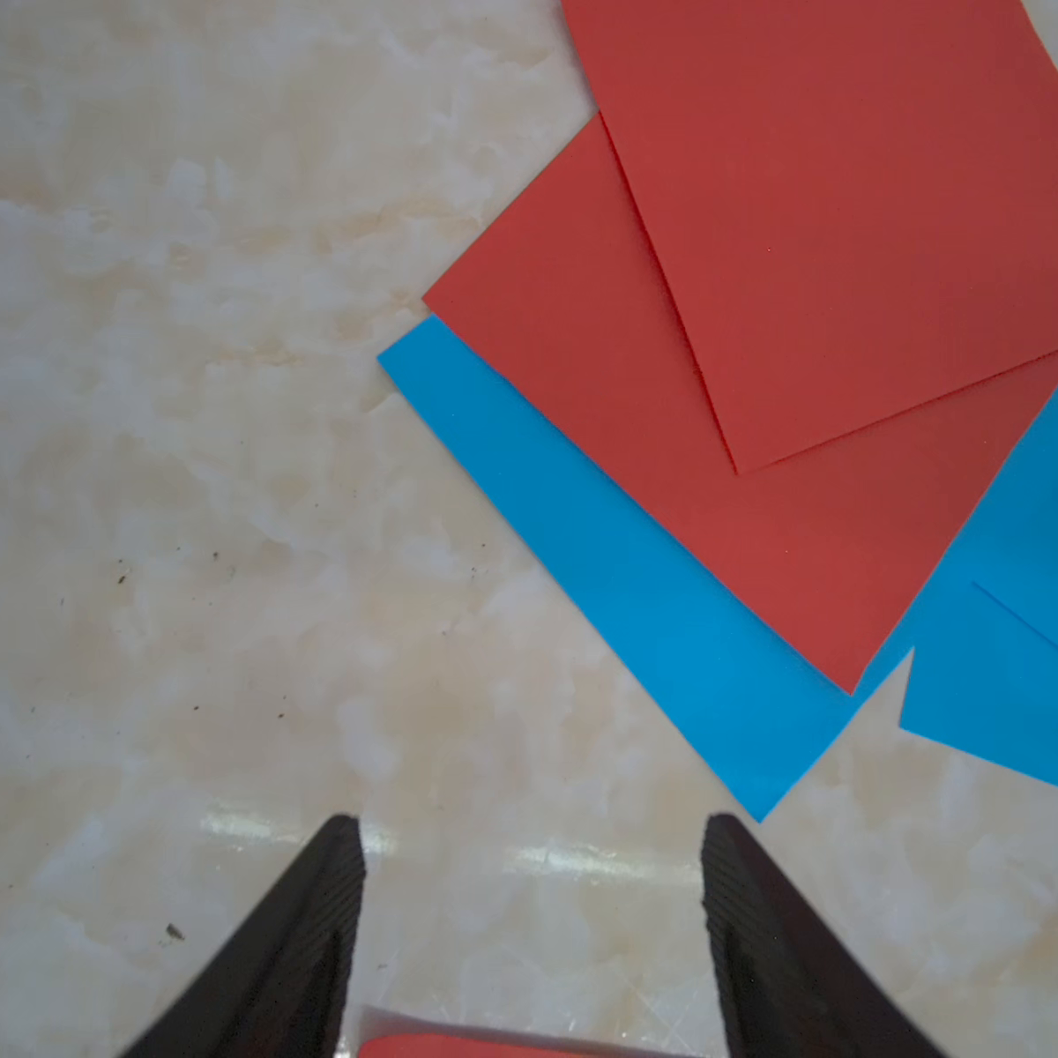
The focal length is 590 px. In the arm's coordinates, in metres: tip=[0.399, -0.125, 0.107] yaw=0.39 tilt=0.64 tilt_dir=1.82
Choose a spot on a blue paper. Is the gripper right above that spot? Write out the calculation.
Blue paper: pixel (747, 699)
Spot straight below the gripper: (509, 739)
Offset right in the image ≈ 0.079 m
Offset up in the image ≈ 0.010 m
Image right, in the arm's axes = (cos(yaw), sin(yaw)) = (cos(0.39), sin(0.39)) = (0.925, 0.380)
Image up, in the arm's axes = (-sin(yaw), cos(yaw)) = (-0.380, 0.925)
Move = offset right × image right + offset up × image up = 0.079 × (0.925, 0.380) + 0.010 × (-0.380, 0.925) = (0.069, 0.039) m
New position = tip + move = (0.399, -0.125) + (0.069, 0.039) = (0.468, -0.086) m
Length of the move = √(0.069² + 0.039²) = 0.079 m
Lined up (within 0.02 m)? 0.079 ≥ 0.02, so no
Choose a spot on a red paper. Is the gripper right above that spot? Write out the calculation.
Red paper: pixel (888, 222)
Spot straight below the gripper: (509, 739)
Offset right in the image ≈ 0.144 m
Offset up in the image ≈ 0.174 m
Image right, in the arm's axes = (cos(yaw), sin(yaw)) = (cos(0.39), sin(0.39)) = (0.925, 0.380)
Image up, in the arm's axes = (-sin(yaw), cos(yaw)) = (-0.380, 0.925)
Move = offset right × image right + offset up × image up = 0.144 × (0.925, 0.380) + 0.174 × (-0.380, 0.925) = (0.067, 0.216) m
New position = tip + move = (0.399, -0.125) + (0.067, 0.216) = (0.466, 0.091) m
Length of the move = √(0.067² + 0.216²) = 0.226 m
Lined up (within 0.02 m)? 0.226 ≥ 0.02, so no
